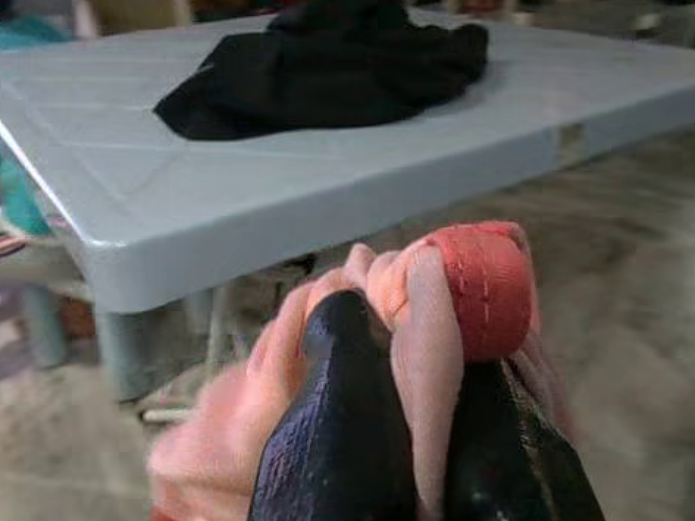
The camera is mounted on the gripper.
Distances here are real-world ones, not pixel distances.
Compute the norm of the vector from the spot at column 341, row 417 to the spot at column 453, row 50.
Answer: 504 mm.
At what distance from the camera does the spot at column 87, row 396 appear?
Answer: 1169 mm.
Find which of the spot at column 453, row 50 and the spot at column 56, row 288 lies farther from the camera.
Answer: The spot at column 56, row 288.
